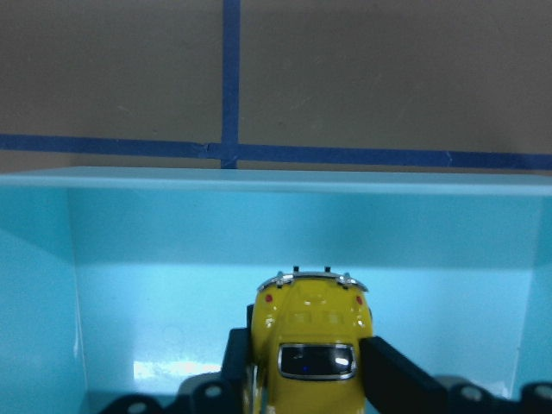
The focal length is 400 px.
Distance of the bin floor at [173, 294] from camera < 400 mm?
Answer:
Yes
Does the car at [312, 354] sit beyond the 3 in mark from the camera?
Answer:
Yes
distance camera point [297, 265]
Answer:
Approx. 25 cm
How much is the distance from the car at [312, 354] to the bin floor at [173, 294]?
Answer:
Approx. 15 cm
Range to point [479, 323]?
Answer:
Approx. 26 cm
